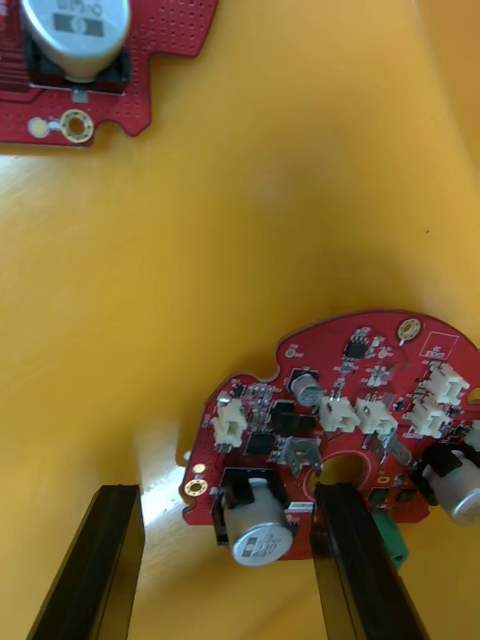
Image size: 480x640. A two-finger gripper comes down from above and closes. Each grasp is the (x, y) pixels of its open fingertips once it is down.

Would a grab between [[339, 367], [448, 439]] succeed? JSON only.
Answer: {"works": false, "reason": "misses"}

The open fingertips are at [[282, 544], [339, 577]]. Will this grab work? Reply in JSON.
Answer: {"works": false, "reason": "misses"}

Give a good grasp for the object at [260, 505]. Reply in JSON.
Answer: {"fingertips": [[190, 451], [316, 519]]}

